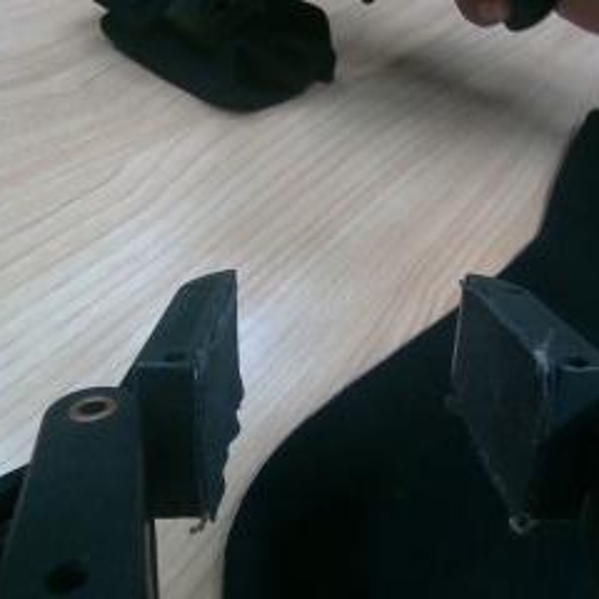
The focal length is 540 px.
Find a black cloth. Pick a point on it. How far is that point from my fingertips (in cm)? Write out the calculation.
Where the fingertips would meet: at (345, 335), depth ≈ 11.4 cm
Black cloth: at (245, 73), depth ≈ 22.0 cm
Ahead = object depth − fingertip depth = 22.0 − 11.4 = 10.6 cm
Right of the fingertips ≈ -3.2 cm
Down from the fingertips ≈ -10.0 cm
Straight-line distance = √(ahead² + right² + down²) = √(10.6² + (-3.2)² + (-10.0)²) = 14.9 cm
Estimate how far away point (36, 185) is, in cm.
18.6
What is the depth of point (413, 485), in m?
0.139
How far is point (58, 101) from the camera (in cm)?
21.5
